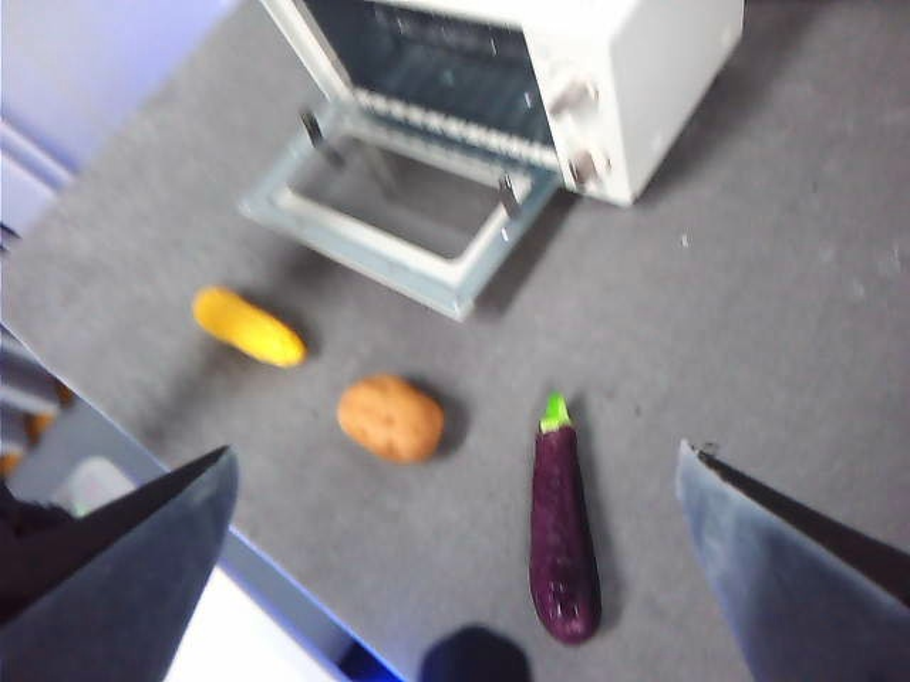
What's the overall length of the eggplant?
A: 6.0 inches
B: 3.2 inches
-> A
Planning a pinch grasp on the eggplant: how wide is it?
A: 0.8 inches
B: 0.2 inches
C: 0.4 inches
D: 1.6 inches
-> D
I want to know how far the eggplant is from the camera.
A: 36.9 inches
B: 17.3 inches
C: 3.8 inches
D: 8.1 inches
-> B
